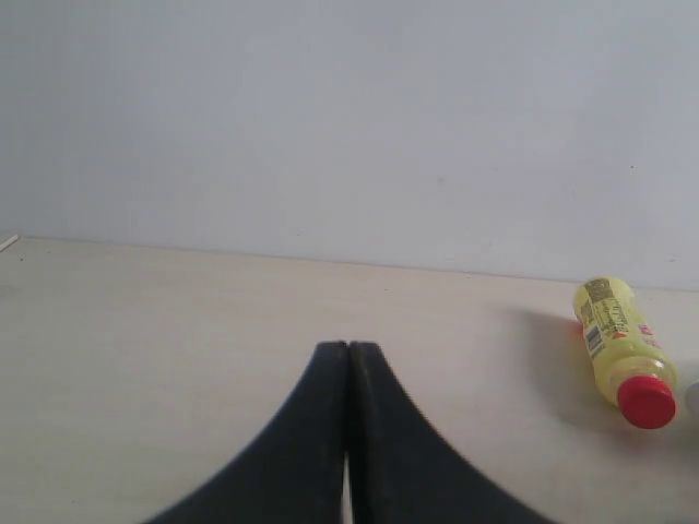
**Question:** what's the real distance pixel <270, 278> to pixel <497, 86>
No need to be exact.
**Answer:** About 14 inches.

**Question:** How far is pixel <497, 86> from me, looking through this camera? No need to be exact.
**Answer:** About 24 inches.

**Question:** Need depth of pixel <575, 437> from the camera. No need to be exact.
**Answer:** About 17 inches.

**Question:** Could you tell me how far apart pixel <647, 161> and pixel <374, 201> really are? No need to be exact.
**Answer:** About 13 inches.

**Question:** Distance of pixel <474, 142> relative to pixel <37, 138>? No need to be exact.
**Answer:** About 20 inches.

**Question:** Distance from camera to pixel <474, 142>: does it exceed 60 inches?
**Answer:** Nope.

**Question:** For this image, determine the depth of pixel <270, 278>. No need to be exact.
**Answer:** About 25 inches.

